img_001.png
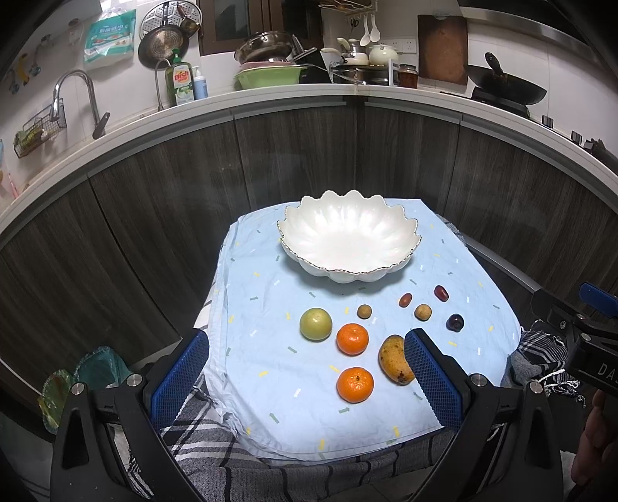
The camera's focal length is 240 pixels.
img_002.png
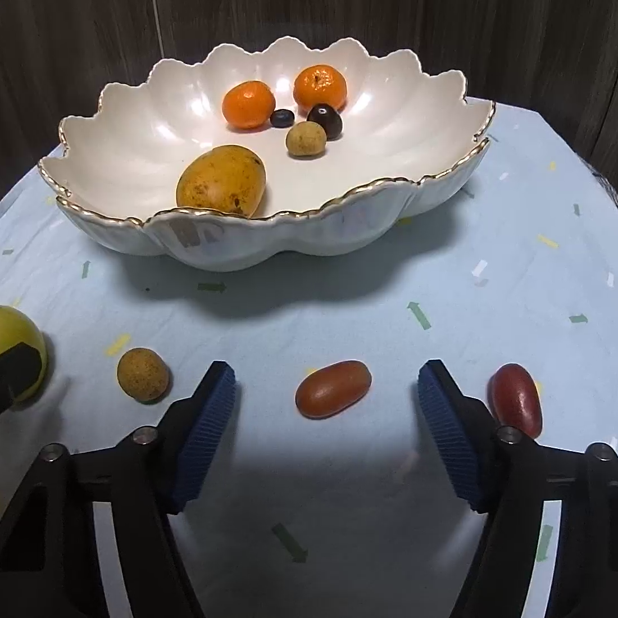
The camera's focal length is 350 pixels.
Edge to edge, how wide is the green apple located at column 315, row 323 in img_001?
The physical width of the green apple located at column 315, row 323 in img_001 comes out to 4.7 cm.
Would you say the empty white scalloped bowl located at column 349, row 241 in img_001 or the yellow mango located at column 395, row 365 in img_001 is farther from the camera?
Comparing the empty white scalloped bowl located at column 349, row 241 in img_001 with the yellow mango located at column 395, row 365 in img_001, the object at greater depth is the empty white scalloped bowl.
